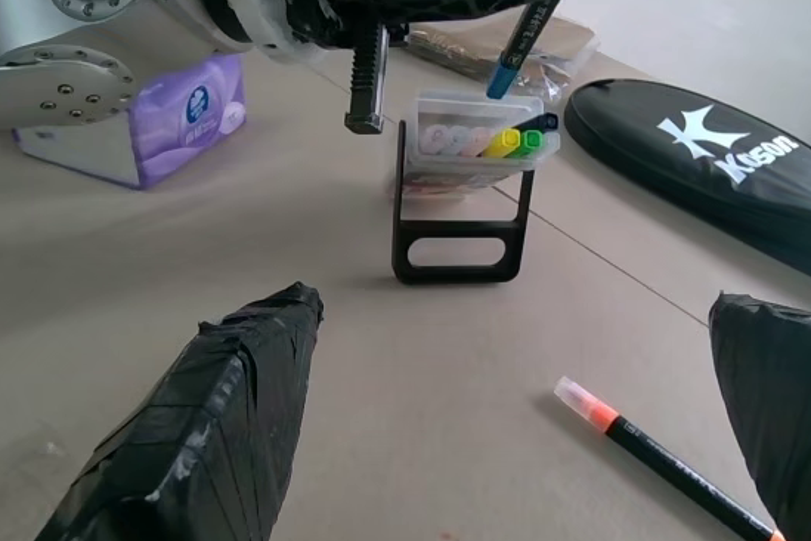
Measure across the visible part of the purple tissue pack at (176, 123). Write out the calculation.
Real span ~ 13.2 cm
Opposite edges: (64, 165), (244, 98)
Span in pixels = sqrt((244 - 64)**2 + (165 - 98)**2) = 192 px
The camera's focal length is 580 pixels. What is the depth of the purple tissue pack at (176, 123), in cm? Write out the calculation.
Depth = focal length * real span / span in pixels = 580 * 13.2 / 192 = 39.9 cm
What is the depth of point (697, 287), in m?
0.40
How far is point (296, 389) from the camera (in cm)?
9.3
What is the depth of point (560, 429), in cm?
28.4
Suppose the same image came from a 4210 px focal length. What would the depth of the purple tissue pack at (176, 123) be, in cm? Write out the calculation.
Depth = focal length * real span / span in pixels = 4210 * 13.2 / 192 = 289.4 cm
